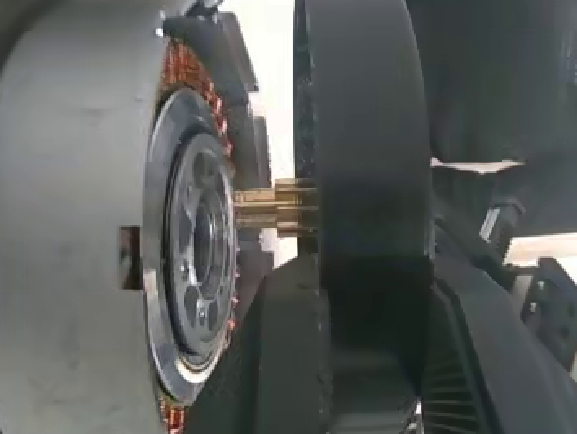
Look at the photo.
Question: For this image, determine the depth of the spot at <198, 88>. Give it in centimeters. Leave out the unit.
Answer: 14.3

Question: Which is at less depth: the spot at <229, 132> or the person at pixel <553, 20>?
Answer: spot at <229, 132>

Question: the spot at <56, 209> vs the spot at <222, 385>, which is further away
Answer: spot at <56, 209>

